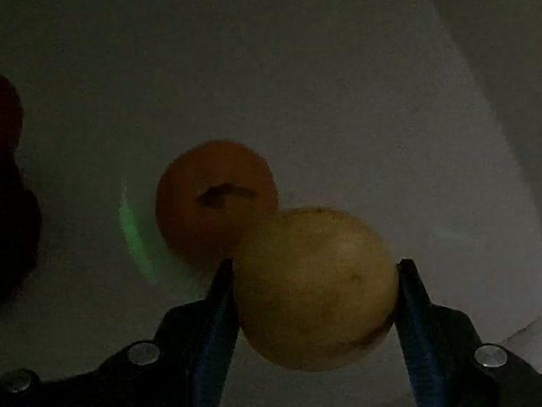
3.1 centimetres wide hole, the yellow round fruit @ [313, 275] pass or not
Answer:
No
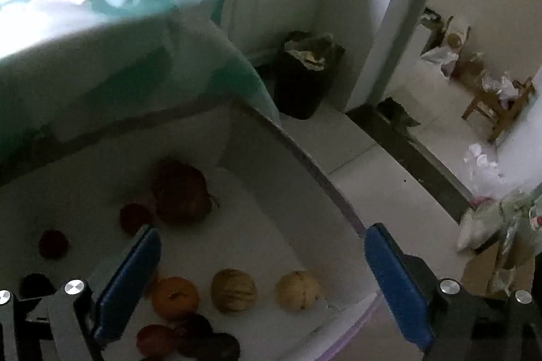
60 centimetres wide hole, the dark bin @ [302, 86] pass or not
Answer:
Yes
